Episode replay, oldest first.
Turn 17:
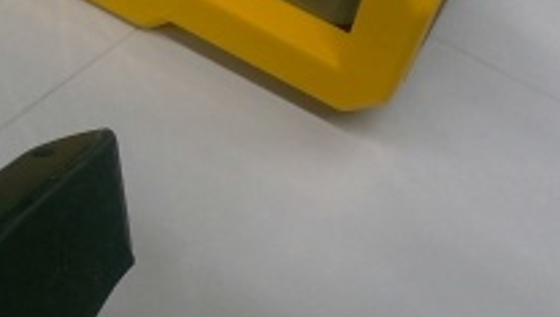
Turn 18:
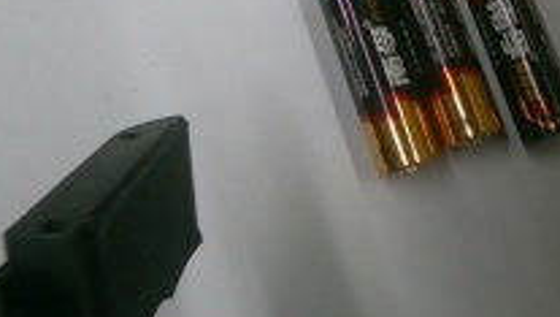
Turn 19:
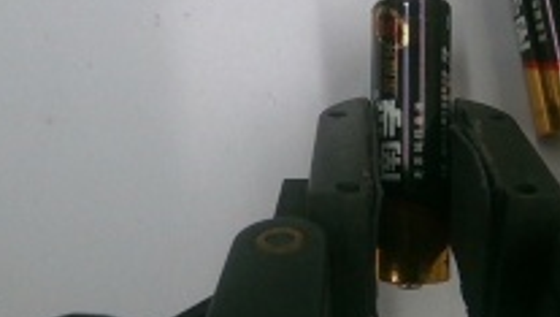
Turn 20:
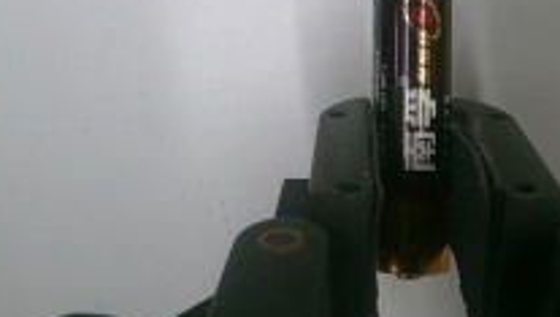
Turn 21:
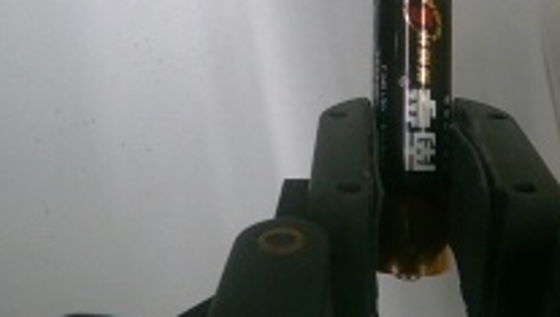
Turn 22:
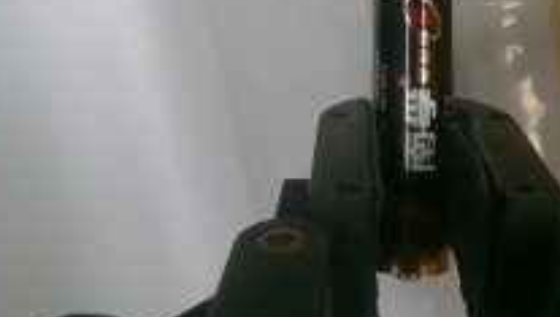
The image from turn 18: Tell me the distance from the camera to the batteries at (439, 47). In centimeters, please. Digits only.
12.4
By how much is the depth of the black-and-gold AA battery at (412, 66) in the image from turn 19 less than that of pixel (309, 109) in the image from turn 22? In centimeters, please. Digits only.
13.9
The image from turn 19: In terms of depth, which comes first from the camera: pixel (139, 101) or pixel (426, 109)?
pixel (426, 109)
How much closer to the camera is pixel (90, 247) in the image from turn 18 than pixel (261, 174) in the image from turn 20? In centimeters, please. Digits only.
6.6
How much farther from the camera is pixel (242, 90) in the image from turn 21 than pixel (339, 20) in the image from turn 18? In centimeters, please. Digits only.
6.2
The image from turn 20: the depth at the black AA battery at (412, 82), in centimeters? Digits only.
9.4
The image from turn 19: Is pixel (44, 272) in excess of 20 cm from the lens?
No.
